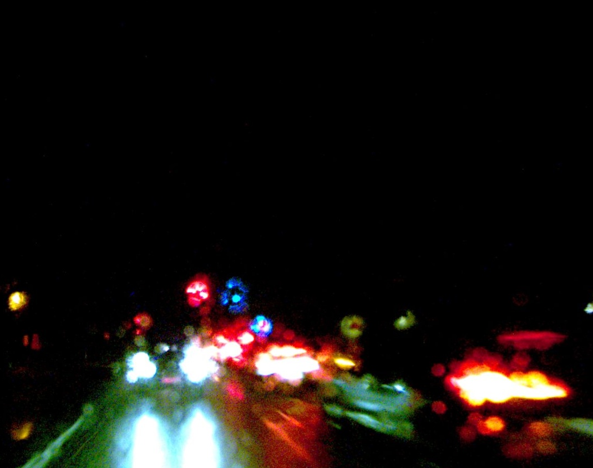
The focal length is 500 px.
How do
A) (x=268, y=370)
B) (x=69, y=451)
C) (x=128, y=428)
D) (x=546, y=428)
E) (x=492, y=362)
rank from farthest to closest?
(x=268, y=370) > (x=128, y=428) > (x=69, y=451) > (x=492, y=362) > (x=546, y=428)

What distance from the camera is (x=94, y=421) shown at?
9364mm

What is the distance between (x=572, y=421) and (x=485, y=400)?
0.64 metres

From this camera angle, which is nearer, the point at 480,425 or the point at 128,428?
the point at 480,425

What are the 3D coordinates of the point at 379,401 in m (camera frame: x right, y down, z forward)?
(1.06, 2.09, 6.52)

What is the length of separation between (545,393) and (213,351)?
2710cm

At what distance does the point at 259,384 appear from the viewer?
13225 millimetres

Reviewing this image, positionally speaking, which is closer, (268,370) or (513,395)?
(513,395)

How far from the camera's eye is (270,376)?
1335 cm

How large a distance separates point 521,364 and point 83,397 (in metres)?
11.6

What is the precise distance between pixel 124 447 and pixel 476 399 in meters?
5.09

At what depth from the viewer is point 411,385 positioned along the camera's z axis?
20.0 feet

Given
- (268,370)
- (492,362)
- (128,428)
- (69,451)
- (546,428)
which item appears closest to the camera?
(546,428)

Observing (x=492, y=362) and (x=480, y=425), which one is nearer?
(x=480, y=425)

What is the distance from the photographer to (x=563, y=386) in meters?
4.65

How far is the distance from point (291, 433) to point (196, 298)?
4128cm

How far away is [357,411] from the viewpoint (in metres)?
7.16

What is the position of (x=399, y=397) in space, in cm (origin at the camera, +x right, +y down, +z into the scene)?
(120, 189, 607)

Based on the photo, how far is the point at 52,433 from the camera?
24.3 ft

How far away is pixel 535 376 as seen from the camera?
475 centimetres

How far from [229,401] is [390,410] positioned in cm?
719

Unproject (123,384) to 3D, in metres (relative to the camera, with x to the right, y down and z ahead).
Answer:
(-5.83, 5.01, 16.20)

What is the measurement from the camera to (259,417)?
1003 centimetres
